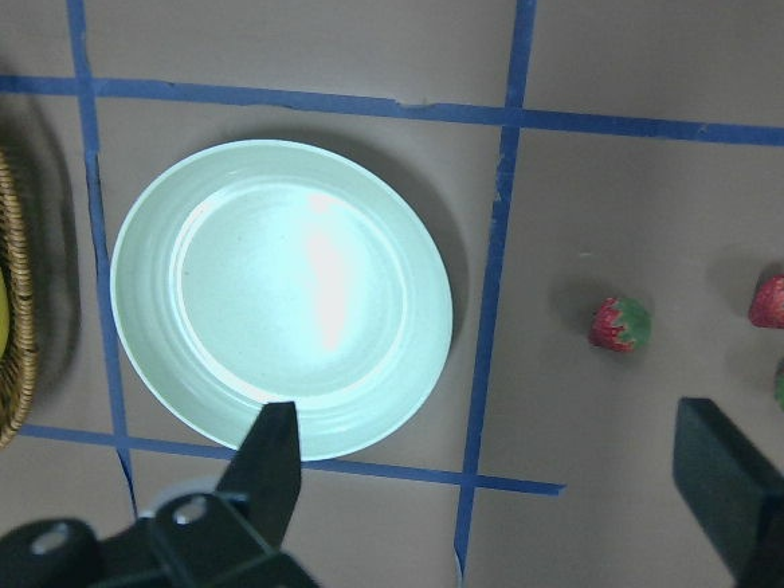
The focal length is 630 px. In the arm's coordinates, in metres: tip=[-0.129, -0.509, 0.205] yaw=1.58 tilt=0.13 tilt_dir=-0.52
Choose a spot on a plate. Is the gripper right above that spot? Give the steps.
Plate: at (275, 275)
Going straight down, the gripper lands at: (491, 220)
Error right in the picture ≈ -0.125 m
Error up in the picture ≈ -0.033 m
Picture right, in the arm's axes = (cos(yaw), sin(yaw)) = (cos(1.58), sin(1.58)) = (-0.009, 1.000)
Picture up, in the arm's axes = (-sin(yaw), cos(yaw)) = (-1.000, -0.009)
Move = error right * picture right + error up * picture up = -0.125 * (-0.009, 1.000) + (-0.033) * (-1.000, -0.009) = (0.034, -0.125) m
Goal = tip + move = (-0.129, -0.509) + (0.034, -0.125) = (-0.095, -0.634) m
Length of the move = sqrt(0.034^2 + (-0.125)^2) = 0.130 m
Lined up (within 0.02 m)? 0.130 >= 0.02, so no
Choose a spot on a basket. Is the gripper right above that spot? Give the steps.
Basket: at (19, 360)
Going straight down, the gripper lands at: (491, 220)
Error right in the picture ≈ -0.285 m
Error up in the picture ≈ -0.083 m
Picture right, in the arm's axes = (cos(yaw), sin(yaw)) = (cos(1.58), sin(1.58)) = (-0.009, 1.000)
Picture up, in the arm's axes = (-sin(yaw), cos(yaw)) = (-1.000, -0.009)
Move = error right * picture right + error up * picture up = -0.285 * (-0.009, 1.000) + (-0.083) * (-1.000, -0.009) = (0.086, -0.284) m
Goal = tip + move = (-0.129, -0.509) + (0.086, -0.284) = (-0.043, -0.793) m
Length of the move = sqrt(0.086^2 + (-0.284)^2) = 0.297 m
Lined up (within 0.02 m)? 0.297 >= 0.02, so no
